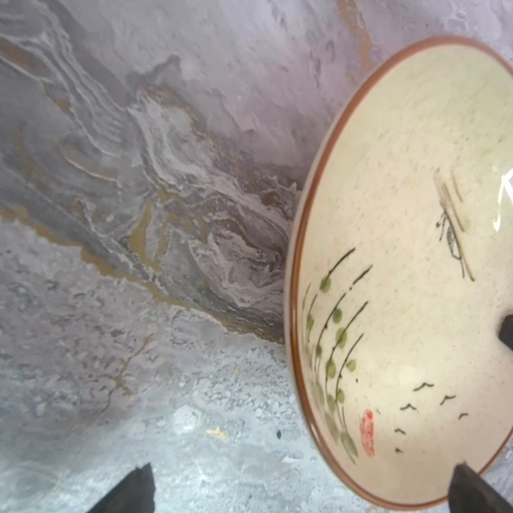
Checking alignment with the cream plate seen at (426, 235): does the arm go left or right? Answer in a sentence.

The answer is right.

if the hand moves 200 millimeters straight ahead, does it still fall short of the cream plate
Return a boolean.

false

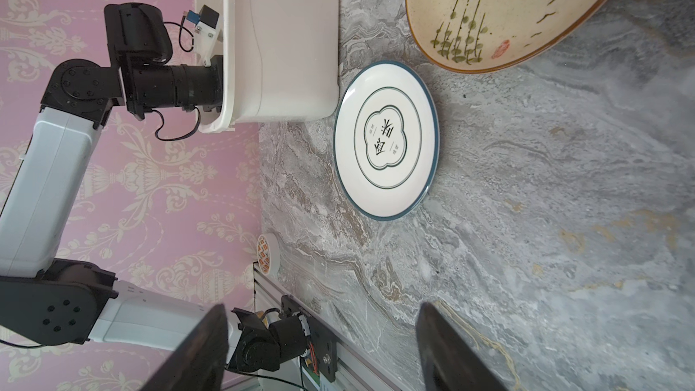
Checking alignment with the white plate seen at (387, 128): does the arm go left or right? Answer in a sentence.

The answer is right.

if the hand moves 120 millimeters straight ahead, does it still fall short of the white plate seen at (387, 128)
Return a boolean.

true

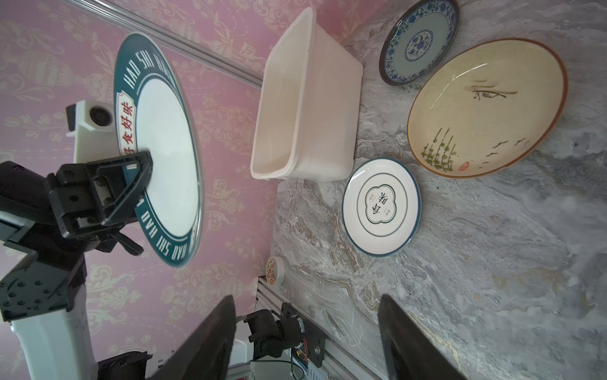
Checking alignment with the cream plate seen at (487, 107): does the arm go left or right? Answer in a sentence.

The answer is right.

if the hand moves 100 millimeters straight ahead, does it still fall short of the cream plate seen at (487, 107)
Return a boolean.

true

